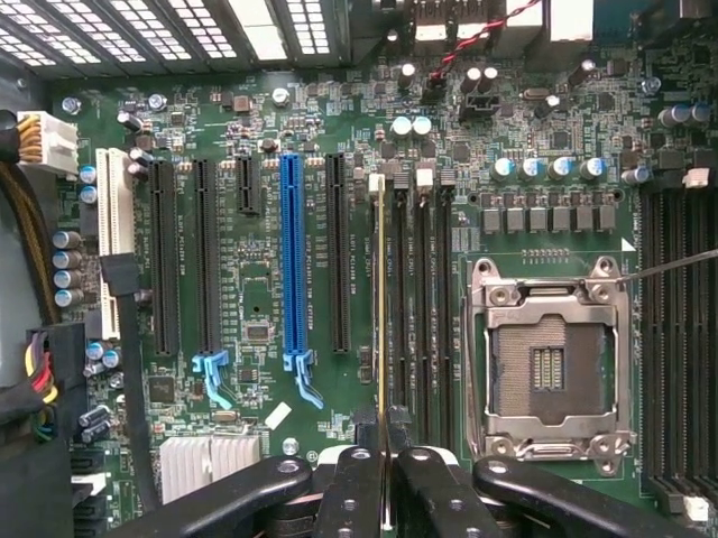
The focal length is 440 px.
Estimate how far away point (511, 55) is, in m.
0.199
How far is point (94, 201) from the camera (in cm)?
20.2
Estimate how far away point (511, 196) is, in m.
0.203
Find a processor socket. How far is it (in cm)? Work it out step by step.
Location: (552, 378)
Edges: (545, 278), (553, 459)
Size in pixels = √((553 − 545)² + (459 − 278)²) = 181 px
Actual size ≈ 8.4 cm
Distance = focal length × actual size / size in pixels = 440 × 8.4 / 181 = 20.4 cm
